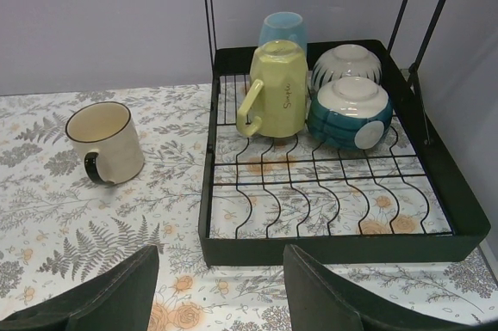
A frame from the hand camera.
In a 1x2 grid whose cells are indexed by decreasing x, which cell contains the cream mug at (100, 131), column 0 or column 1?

Column 1.

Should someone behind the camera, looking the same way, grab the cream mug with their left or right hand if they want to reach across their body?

Right.

